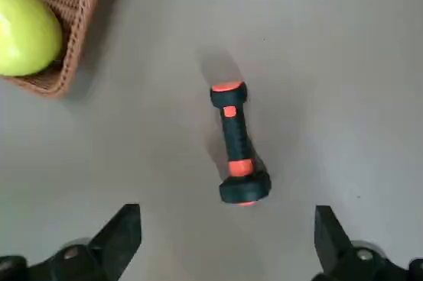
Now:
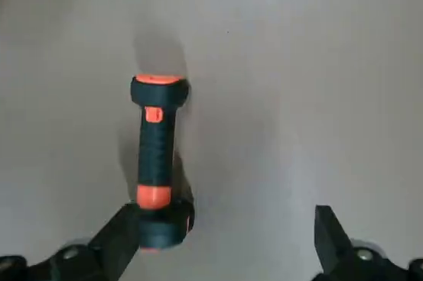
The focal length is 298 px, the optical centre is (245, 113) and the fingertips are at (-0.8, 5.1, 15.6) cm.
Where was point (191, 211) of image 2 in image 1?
[268, 176]
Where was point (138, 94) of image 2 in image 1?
[217, 100]
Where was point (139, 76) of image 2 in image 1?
[215, 87]
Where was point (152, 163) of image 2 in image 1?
[236, 145]
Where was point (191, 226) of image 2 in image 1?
[270, 186]
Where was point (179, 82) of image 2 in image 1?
[240, 85]
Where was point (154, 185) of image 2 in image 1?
[240, 159]
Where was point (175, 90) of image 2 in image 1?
[240, 92]
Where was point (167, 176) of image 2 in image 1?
[247, 153]
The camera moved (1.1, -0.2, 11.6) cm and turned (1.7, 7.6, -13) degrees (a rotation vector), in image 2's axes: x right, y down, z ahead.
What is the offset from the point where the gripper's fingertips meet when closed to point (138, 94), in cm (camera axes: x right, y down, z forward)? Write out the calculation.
Match in image 1: (217, 100)
Lens distortion: small
With the camera's turn undone = (217, 100) rotated by (-1.7, -7.6, 13) degrees = (180, 98)
Shift in x = 180 − 138 = 42 px
Pixels from centre = 180 − 245 = -65 px
Depth = (focal length × move right − pixels from centre × move ahead) ÷ shift = (298 × 1.1 − (-65) × 11.6) ÷ 42 = (327.8 − (-754)) ÷ 42 = 1081.8 ÷ 42 = 25.8 cm
Right of the camera = (x − centre x) × depth ÷ focal length = (138 − 245) × 25.8 ÷ 298 = -9.3 cm
Down from the camera = (y − centre y) × depth ÷ focal length = (94 − 113) × 25.8 ÷ 298 = -1.6 cm
From the fingertips = (right, down, depth) − fingertips = (-9.3, -1.6, 25.8) − (-0.8, 5.1, 15.6) = (-8.5, -6.7, 10.2) cm
If I closed now, would that point be between the fingertips? no
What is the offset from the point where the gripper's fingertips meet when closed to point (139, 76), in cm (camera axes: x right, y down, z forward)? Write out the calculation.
Match in image 1: (215, 87)
Lens distortion: small
With the camera's turn undone = (215, 87) rotated by (-1.7, -7.6, 13) degrees = (181, 85)
Shift in x = 181 − 139 = 42 px
Pixels from centre = 181 − 245 = -64 px
Depth = (focal length × move right − pixels from centre × move ahead) ÷ shift = (298 × 1.1 − (-64) × 11.6) ÷ 42 = (327.8 − (-742.4)) ÷ 42 = 1070.2 ÷ 42 = 25.5 cm
Right of the camera = (x − centre x) × depth ÷ focal length = (139 − 245) × 25.5 ÷ 298 = -9.1 cm
Down from the camera = (y − centre y) × depth ÷ focal length = (76 − 113) × 25.5 ÷ 298 = -3.2 cm
From the fingertips = (right, down, depth) − fingertips = (-9.1, -3.2, 25.5) − (-0.8, 5.1, 15.6) = (-8.3, -8.3, 9.9) cm
If I closed now, would that point be between the fingertips? no
